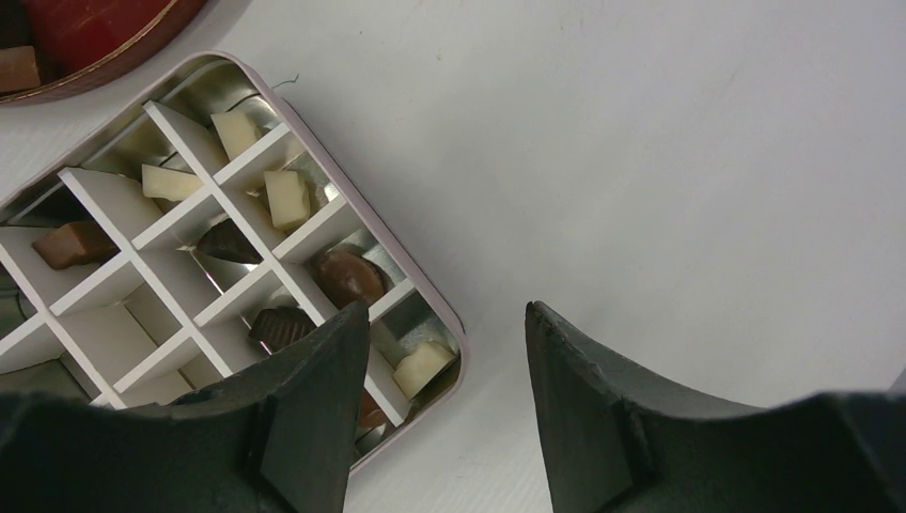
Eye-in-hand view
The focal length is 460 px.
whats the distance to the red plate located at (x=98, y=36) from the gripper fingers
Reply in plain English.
Measured from the fingertips, the red plate is 0.25 m away.
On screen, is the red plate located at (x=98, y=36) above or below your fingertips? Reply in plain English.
In the photo, the red plate located at (x=98, y=36) is above the fingertips.
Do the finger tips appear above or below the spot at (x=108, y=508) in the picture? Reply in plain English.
In the picture, the finger tips are above the spot at (x=108, y=508).
